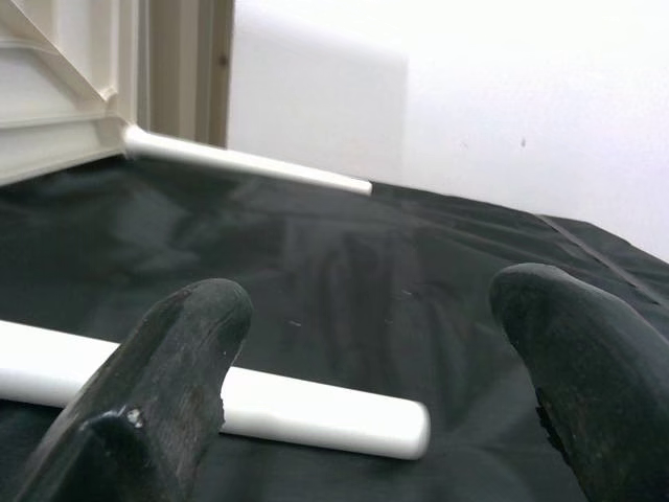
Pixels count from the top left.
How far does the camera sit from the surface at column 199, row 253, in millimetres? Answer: 344 millimetres
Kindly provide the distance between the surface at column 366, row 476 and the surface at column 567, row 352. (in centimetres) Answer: 12.6 centimetres
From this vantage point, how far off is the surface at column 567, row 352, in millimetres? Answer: 74 millimetres
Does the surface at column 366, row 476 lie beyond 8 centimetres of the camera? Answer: yes
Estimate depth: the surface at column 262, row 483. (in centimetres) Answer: 16.0 centimetres
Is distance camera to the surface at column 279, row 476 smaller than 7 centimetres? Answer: no
